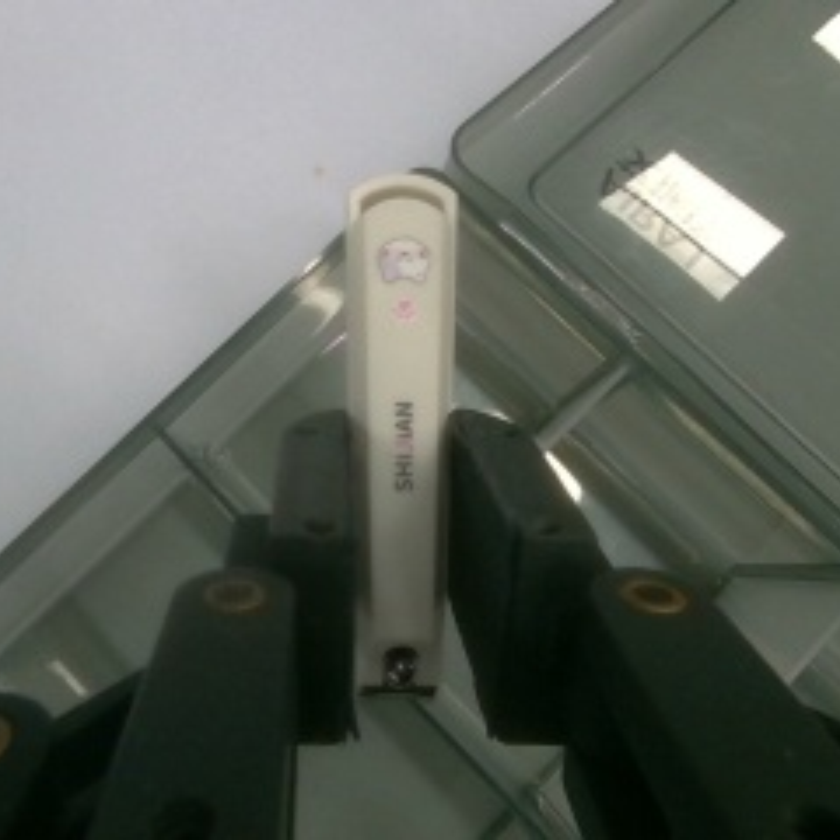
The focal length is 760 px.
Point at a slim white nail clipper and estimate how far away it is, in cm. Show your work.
Location: (400, 421)
Endpoints: (388, 686), (403, 175)
Span in the image = √((403 - 388)² + (686 - 175)²) = 511 px
Real span ≈ 6.2 cm
Distance = focal length × real span / span in the image = 760 × 6.2 / 511 = 9.2 cm
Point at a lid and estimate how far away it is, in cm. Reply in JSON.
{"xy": [813, 299], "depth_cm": 16.5}
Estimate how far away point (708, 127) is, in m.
0.171
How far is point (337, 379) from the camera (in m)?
0.170
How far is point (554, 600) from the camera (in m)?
0.073
